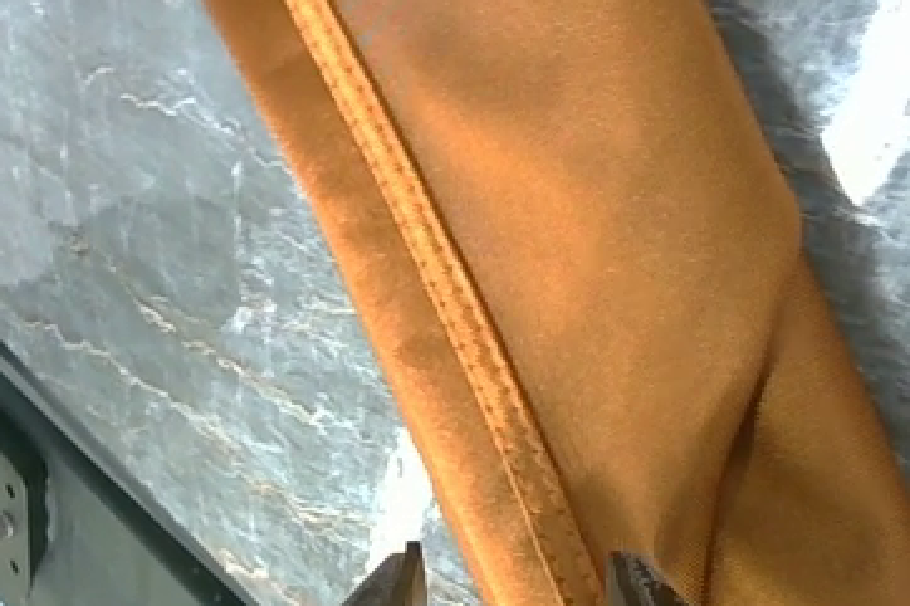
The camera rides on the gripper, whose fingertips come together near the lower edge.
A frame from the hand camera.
[request] how far forward must the claw go to be level with the cloth at (x=463, y=21)
[mm]
[reply] approximately 66 millimeters
[request] Does the extended centerline of the gripper come within 30 millimeters of the cloth at (x=463, y=21)? True or false?
[reply] false
